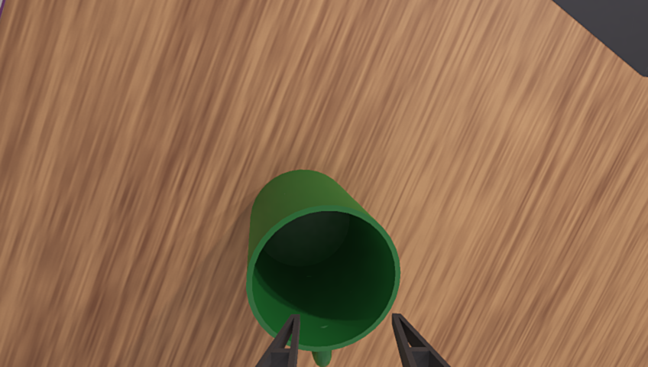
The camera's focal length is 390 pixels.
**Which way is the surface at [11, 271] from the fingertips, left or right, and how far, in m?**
left 0.24

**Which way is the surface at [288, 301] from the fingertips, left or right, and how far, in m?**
left 0.03

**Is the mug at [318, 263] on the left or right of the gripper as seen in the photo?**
left

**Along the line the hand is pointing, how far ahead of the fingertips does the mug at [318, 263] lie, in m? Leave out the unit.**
0.14

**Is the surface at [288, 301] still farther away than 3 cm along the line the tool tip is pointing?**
Yes

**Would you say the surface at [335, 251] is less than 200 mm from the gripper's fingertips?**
Yes

